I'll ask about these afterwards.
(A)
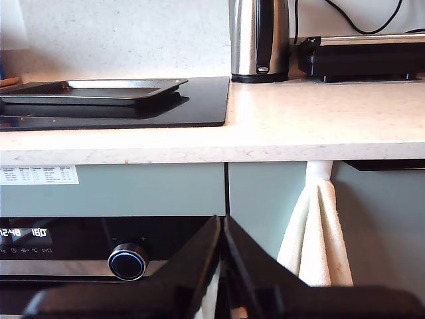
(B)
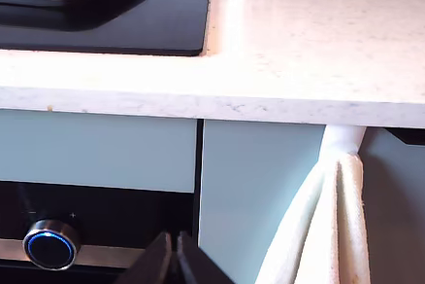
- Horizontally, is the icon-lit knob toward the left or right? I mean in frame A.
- Left
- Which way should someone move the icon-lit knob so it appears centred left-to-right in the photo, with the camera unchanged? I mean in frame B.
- Right
